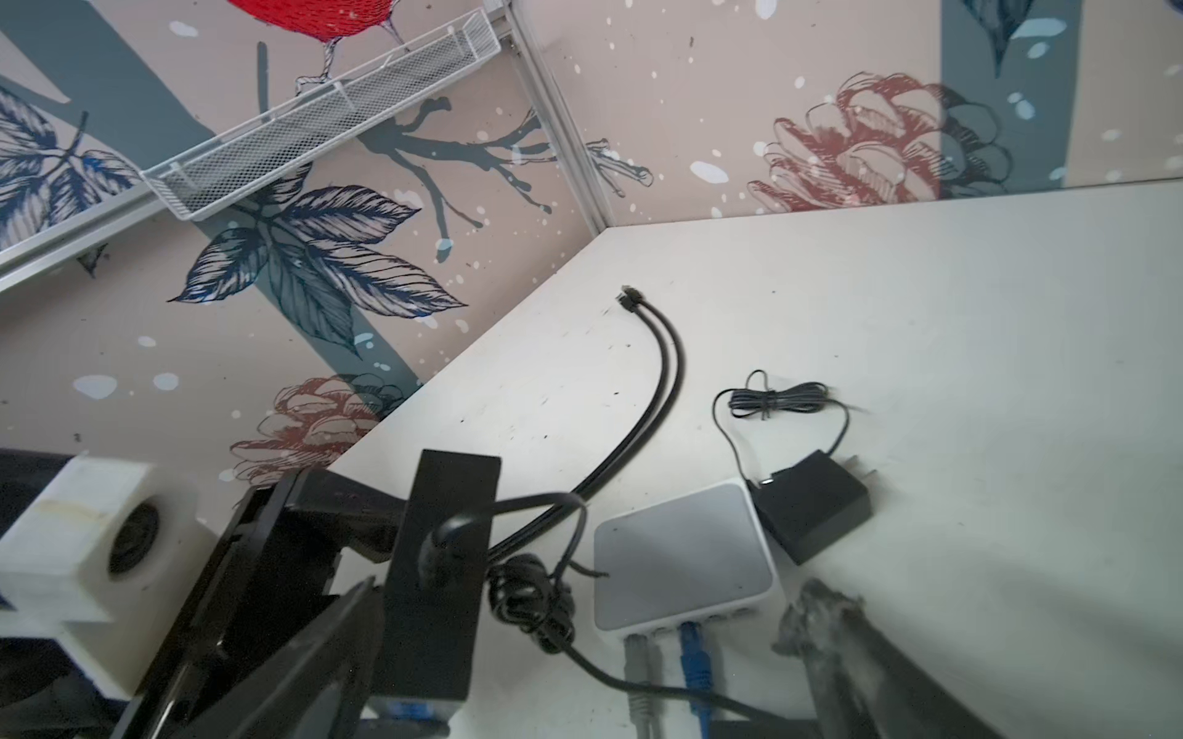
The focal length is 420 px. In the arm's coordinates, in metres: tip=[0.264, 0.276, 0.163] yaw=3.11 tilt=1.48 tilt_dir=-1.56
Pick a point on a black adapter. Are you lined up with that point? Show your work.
Black adapter: pixel (809, 509)
Where the gripper would land, going straight down: below the image
Gap right in the image ~ 0.074 m
Gap up in the image ~ 0.091 m
Image right, in the arm's axes = (cos(yaw), sin(yaw)) = (cos(3.11), sin(3.11)) = (-1.000, 0.032)
Image up, in the arm's axes = (-sin(yaw), cos(yaw)) = (-0.032, -1.000)
Move = gap right * image right + gap up * image up = 0.074 * (-1.000, 0.032) + 0.091 * (-0.032, -1.000) = (-0.077, -0.089) m
Target = tip + move = (0.264, 0.276) + (-0.077, -0.089) = (0.187, 0.187) m
Distance to move = sqrt((-0.077)**2 + (-0.089)**2) = 0.118 m
Lined up (within 0.02 m)? 0.118 >= 0.02, so no
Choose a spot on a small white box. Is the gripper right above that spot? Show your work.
Small white box: pixel (682, 557)
Where the gripper would land, going straight down: below the image
Gap right in the image ~ 0.003 m
Gap up in the image ~ 0.089 m
Image right, in the arm's axes = (cos(yaw), sin(yaw)) = (cos(3.11), sin(3.11)) = (-1.000, 0.032)
Image up, in the arm's axes = (-sin(yaw), cos(yaw)) = (-0.032, -1.000)
Move = gap right * image right + gap up * image up = 0.003 * (-1.000, 0.032) + 0.089 * (-0.032, -1.000) = (-0.006, -0.089) m
Target = tip + move = (0.264, 0.276) + (-0.006, -0.089) = (0.258, 0.187) m
Distance to move = sqrt((-0.006)**2 + (-0.089)**2) = 0.089 m
Lined up (within 0.02 m)? 0.089 >= 0.02, so no
